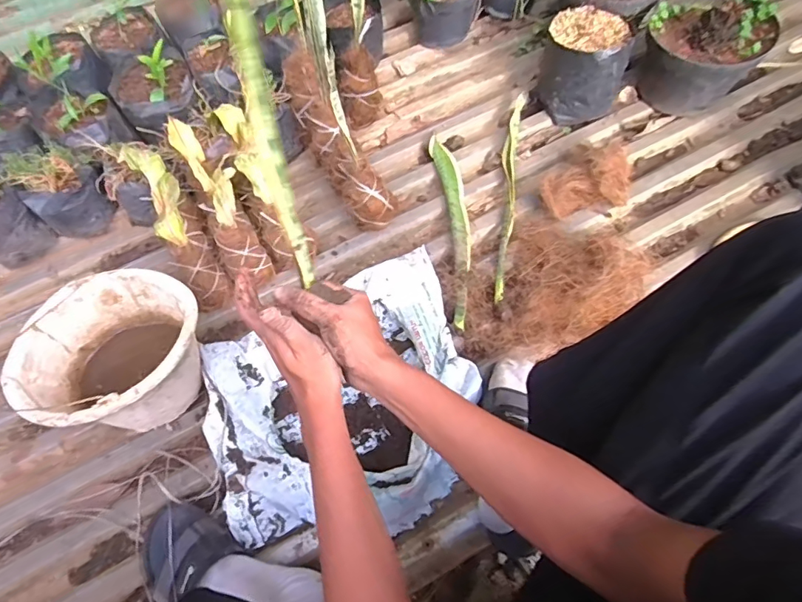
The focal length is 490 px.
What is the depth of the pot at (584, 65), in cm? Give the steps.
Endpoints: (584, 5), (584, 123)
True size: about 23.7 cm
Size in the image = 123 - 5 = 118 px
Distance = focal length * true size / size in the image = 490 * 23.7 / 118 = 98.4 cm
